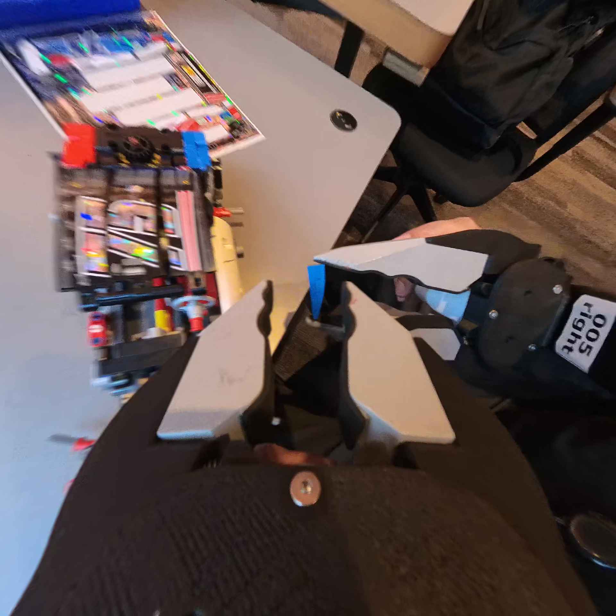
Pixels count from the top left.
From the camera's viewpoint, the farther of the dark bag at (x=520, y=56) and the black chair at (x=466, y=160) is the black chair.
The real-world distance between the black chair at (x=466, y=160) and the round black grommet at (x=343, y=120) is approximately 605 mm.
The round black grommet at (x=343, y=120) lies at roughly 316 mm from the camera.
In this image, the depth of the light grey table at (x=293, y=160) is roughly 278 mm.
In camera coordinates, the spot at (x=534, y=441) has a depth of 214 mm.
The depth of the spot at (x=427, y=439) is 62 mm.
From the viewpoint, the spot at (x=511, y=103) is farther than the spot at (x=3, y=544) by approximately 457 mm.
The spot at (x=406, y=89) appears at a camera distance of 699 mm.
